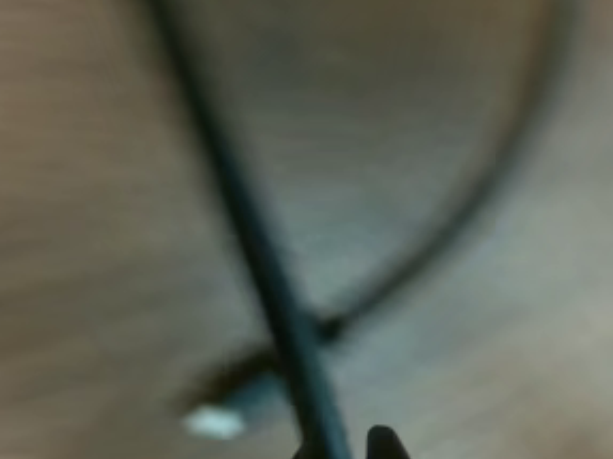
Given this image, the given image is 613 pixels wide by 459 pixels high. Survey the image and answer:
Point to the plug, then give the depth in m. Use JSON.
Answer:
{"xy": [218, 419], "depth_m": 0.166}

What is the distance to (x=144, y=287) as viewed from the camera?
139mm

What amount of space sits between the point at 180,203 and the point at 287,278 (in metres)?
0.035

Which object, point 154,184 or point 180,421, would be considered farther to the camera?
point 180,421

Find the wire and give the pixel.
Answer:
(236, 191)

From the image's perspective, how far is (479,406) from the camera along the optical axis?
0.233 metres

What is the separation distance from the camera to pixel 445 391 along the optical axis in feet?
0.709

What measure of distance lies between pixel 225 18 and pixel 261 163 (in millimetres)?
30

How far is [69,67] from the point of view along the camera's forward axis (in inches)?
4.45

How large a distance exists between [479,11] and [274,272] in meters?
0.076

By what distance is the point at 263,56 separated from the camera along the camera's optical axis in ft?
0.430

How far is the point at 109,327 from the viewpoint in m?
0.139

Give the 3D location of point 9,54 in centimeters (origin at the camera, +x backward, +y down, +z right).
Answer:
(-10.8, -2.7, -4.5)

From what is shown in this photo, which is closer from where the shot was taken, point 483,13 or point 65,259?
point 65,259

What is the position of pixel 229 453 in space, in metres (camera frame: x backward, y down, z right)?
(-0.174, 0.055, -0.019)

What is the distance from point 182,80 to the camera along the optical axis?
124 millimetres

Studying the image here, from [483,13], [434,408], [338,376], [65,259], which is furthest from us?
[434,408]

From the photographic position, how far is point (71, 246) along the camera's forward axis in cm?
12.7

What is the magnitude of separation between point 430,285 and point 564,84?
6.6 cm
